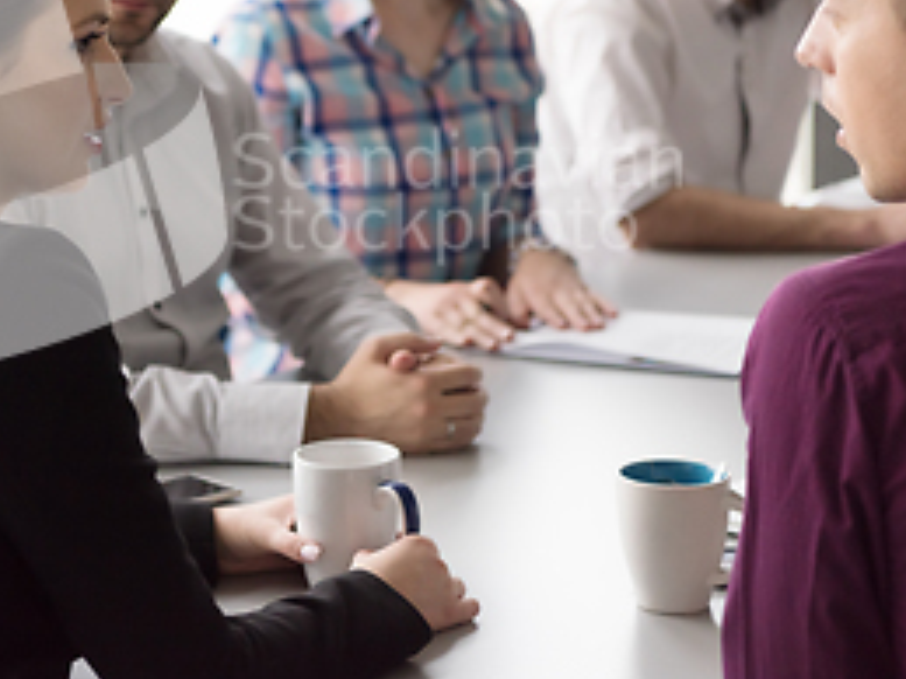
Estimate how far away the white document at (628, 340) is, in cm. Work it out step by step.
Edge pixels: (517, 333), (745, 350)
Physical span ≈ 25.1 cm
Apparent span = √((745 - 517)² + (350 - 333)²) = 229 px
Focal length ≈ 1700 px
Depth = focal length × physical span / apparent span = 1700 × 25.1 / 229 = 186.3 cm
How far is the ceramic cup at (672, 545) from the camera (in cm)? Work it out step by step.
Edge pixels: (679, 458), (679, 615)
Physical span ≈ 10.9 cm
Apparent span = 615 - 458 = 157 px
Depth = focal length × physical span / apparent span = 1700 × 10.9 / 157 = 118.0 cm
